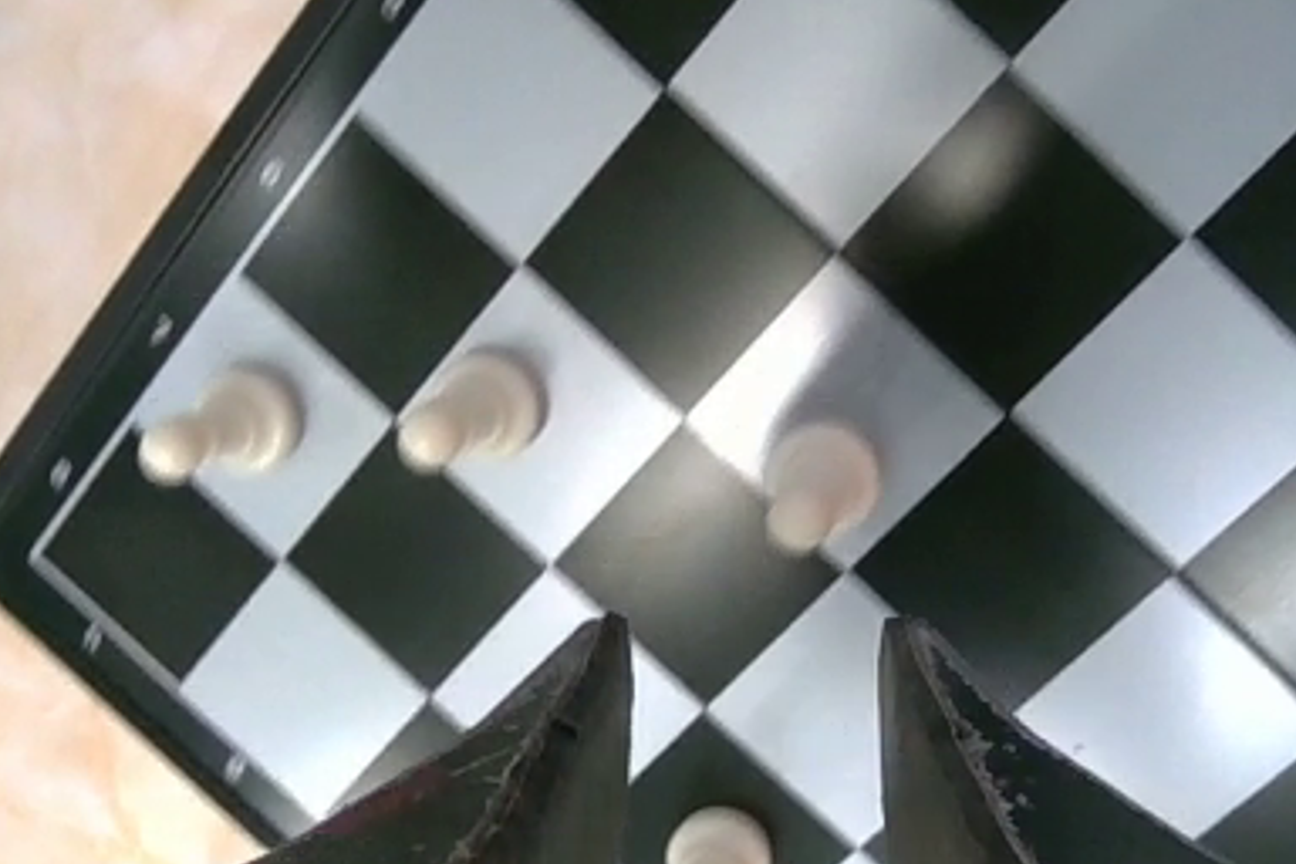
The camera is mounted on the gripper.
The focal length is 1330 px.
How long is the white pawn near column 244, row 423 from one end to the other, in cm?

2.4 cm

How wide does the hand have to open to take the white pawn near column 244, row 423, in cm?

1.2 cm

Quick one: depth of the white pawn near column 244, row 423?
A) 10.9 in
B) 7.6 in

B

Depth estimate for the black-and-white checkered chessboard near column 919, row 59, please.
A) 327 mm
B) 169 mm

B

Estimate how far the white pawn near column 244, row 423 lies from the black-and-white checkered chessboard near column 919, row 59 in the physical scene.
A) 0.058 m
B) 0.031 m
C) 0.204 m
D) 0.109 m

D

